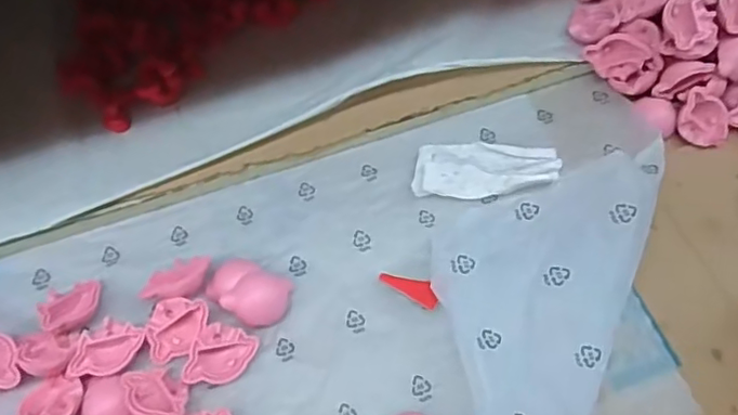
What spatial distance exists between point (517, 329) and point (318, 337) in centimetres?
10.0

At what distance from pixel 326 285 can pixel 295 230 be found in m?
0.039

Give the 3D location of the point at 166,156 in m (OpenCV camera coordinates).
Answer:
(-0.120, -0.030, 0.370)

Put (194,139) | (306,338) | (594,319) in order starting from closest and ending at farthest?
(594,319) → (306,338) → (194,139)

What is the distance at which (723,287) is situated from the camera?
1.117 ft

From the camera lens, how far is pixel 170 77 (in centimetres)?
38.3

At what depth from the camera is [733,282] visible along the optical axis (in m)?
0.342

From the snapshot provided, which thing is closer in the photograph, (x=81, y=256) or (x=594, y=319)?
(x=594, y=319)

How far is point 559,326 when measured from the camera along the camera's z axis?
0.297 metres

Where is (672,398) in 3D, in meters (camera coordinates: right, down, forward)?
(0.148, 0.092, 0.315)

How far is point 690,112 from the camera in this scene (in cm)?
37.3

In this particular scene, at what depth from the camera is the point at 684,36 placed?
1.169ft

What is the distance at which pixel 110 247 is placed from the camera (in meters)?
0.357

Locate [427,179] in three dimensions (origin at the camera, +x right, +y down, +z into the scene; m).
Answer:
(0.034, -0.016, 0.362)

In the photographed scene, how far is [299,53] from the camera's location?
15.73 inches

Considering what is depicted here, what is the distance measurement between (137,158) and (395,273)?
6.57 inches

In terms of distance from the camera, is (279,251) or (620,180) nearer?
(620,180)

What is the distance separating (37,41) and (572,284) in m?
0.380

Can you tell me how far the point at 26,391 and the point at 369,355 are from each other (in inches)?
6.74

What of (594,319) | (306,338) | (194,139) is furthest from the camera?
(194,139)

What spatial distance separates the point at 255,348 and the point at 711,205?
26.6cm

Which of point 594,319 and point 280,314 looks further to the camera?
point 280,314

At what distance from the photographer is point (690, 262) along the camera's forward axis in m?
0.349
